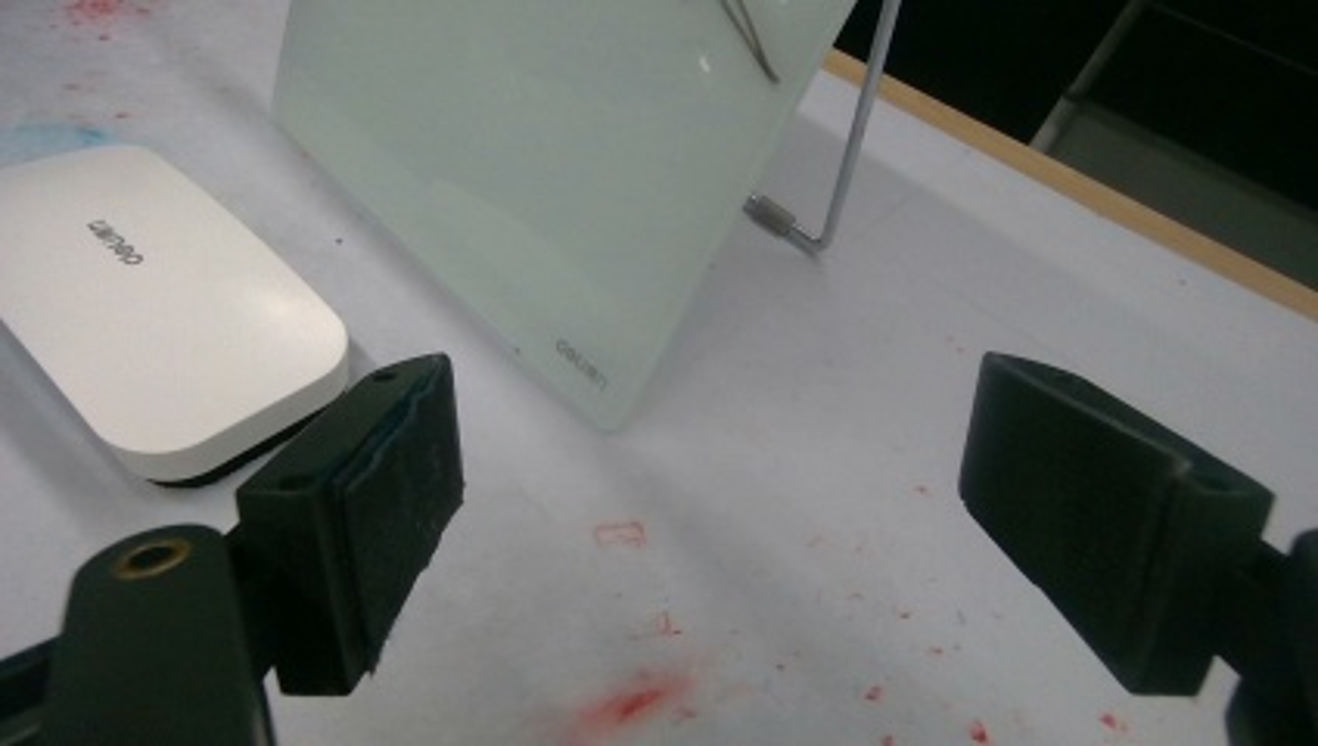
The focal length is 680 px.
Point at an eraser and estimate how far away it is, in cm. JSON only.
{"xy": [147, 327], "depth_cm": 17.6}
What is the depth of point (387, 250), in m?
0.25
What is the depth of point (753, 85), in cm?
16.6
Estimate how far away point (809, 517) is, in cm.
20.3
